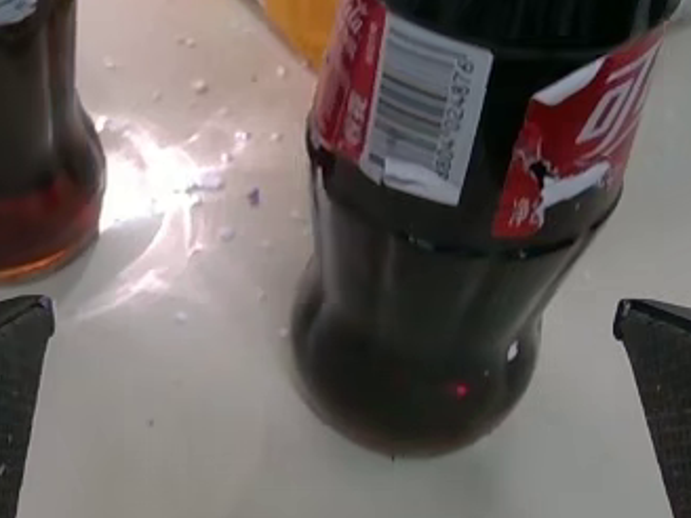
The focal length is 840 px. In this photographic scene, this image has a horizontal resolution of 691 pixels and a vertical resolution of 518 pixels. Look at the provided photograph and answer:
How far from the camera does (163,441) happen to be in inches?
7.66

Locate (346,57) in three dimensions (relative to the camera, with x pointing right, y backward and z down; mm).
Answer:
(0, -133, -32)

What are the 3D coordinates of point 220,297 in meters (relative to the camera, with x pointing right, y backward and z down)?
(-0.034, -0.223, 0.010)

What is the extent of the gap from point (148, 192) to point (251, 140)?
3.9cm

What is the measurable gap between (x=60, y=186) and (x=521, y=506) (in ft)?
0.44

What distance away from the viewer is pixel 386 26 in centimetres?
12.3

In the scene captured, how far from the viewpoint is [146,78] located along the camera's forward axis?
27.9cm

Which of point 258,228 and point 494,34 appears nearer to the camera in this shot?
point 494,34

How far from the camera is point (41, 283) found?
0.22 metres

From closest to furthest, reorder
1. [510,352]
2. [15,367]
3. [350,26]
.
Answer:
[15,367], [350,26], [510,352]

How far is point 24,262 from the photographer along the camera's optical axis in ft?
0.69

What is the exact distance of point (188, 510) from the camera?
18.4 centimetres

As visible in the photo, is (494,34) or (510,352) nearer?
(494,34)

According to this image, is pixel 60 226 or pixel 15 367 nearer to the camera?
pixel 15 367

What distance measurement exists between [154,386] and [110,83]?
12.1 centimetres

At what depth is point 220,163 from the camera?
25.5 centimetres

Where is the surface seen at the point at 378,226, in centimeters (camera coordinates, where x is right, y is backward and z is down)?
(0.5, -14.3, -0.6)

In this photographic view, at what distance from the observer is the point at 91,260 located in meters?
0.23

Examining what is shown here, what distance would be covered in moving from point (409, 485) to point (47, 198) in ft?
0.37

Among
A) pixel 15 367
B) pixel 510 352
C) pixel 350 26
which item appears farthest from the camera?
pixel 510 352

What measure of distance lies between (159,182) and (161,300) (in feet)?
0.14

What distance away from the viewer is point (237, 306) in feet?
0.73

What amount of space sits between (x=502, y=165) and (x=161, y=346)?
4.52 inches
